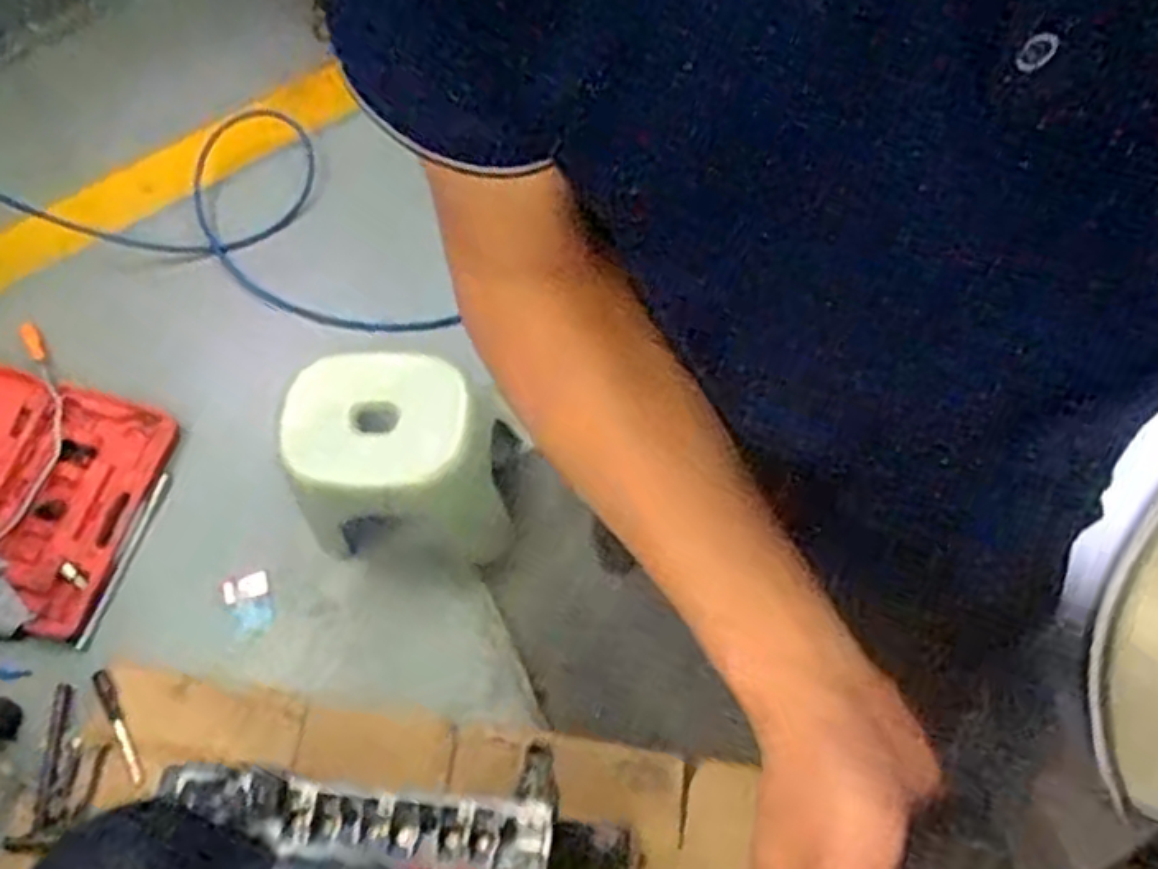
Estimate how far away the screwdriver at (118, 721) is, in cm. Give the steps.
Opposite edges: (98, 669), (140, 785)
Physical size across the line of sight ≈ 19.3 cm
Size in pixels = √((140 - 98)² + (785 - 669)²) = 123 px
Focal length ≈ 990 px
Distance = focal length · physical size / size in pixels = 990 · 19.3 / 123 = 155.3 cm
